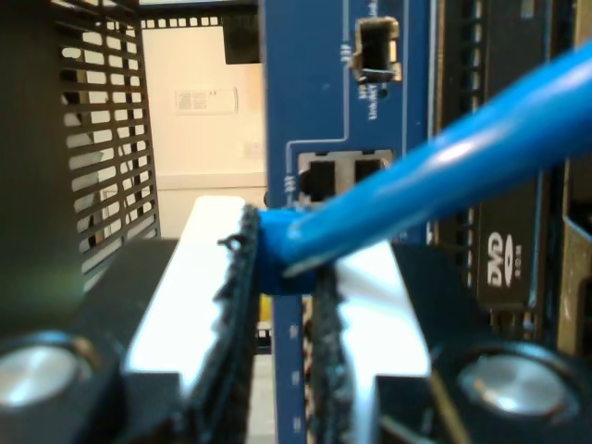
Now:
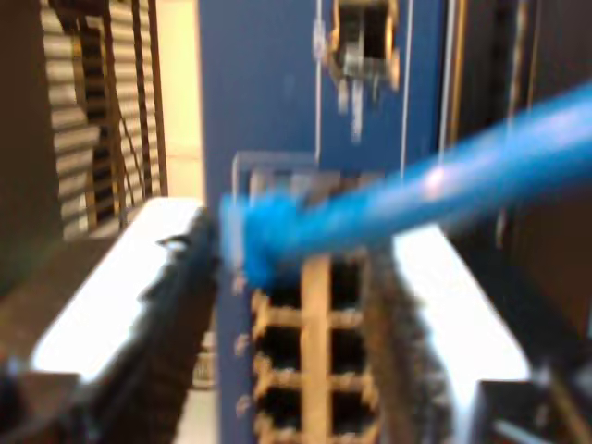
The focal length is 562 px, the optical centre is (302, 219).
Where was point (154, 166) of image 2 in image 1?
[145, 188]
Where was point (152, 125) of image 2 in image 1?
[142, 149]
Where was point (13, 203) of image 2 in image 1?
[38, 217]
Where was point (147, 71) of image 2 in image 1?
[136, 98]
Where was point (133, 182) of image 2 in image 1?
[130, 203]
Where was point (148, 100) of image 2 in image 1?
[137, 126]
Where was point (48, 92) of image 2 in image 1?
[63, 115]
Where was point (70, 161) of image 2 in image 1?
[81, 182]
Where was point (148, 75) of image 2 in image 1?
[137, 102]
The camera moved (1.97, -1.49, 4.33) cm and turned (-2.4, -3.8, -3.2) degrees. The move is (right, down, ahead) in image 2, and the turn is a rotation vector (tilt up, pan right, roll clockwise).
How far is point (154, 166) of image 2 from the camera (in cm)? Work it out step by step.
Match in image 1: (145, 188)
Lens distortion: small
With the camera's turn undone = (145, 188) rotated by (2.4, 3.8, 3.2) degrees = (187, 157)
Parallax in x = 187 - 154 = 33 px
Pixels from centre = 187 - 302 = -115 px
Depth = (focal length * move right - pixels from centre * move ahead) / parallax = (562 * 1.97 - (-115) * 4.33) / 33 = (1107.14 - (-497.95)) / 33 = 1605.09 / 33 = 48.6 cm
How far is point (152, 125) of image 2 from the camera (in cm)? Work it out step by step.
Match in image 1: (142, 149)
Lens distortion: small
With the camera's turn undone = (142, 149) rotated by (2.4, 3.8, 3.2) degrees = (185, 119)
Parallax in x = 185 - 152 = 33 px
Pixels from centre = 185 - 302 = -117 px
Depth = (focal length * move right - pixels from centre * move ahead) / parallax = (562 * 1.97 - (-117) * 4.33) / 33 = (1107.14 - (-506.61)) / 33 = 1613.75 / 33 = 48.9 cm
